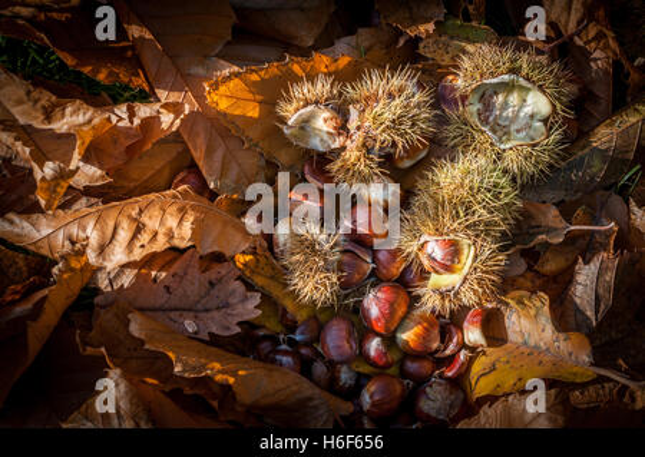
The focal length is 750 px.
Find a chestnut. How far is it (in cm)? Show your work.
Location: (384, 307)
Edges: (373, 330), (397, 284)
Size in pixels = sqrt((397 - 373)^2 + (330 - 284)^2) = 52 px
Physical size: about 2.9 cm
Depth = focal length * physical size / size in pixels = 750 * 2.9 / 52 = 41.8 cm
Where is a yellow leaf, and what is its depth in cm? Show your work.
Location: (263, 98)
Edges: (228, 125), (361, 60)
Size in pixels = sqrt((361 - 228)^2 + (125 - 60)^2) = 148 px
Physical size: about 8.4 cm
Depth = focal length * physical size / size in pixels = 750 * 8.4 / 148 = 42.6 cm
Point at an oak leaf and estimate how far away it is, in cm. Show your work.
Location: (189, 295)
Edges: (96, 297), (258, 302)
Size in pixels = sqrt((258 - 96)^2 + (302 - 297)^2) = 162 px
Physical size: about 9.0 cm
Depth = focal length * physical size / size in pixels = 750 * 9.0 / 162 = 41.7 cm
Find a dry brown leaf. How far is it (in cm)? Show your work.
Location: (244, 378)
Edges: (129, 327), (347, 413)
Size in pixels = sqrt((347 - 129)^2 + (413 - 327)^2) = 234 px
Physical size: about 12.2 cm
Depth = focal length * physical size / size in pixels = 750 * 12.2 / 234 = 39.1 cm
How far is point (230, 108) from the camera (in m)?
0.41
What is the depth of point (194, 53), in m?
0.43
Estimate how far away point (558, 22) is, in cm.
43.8
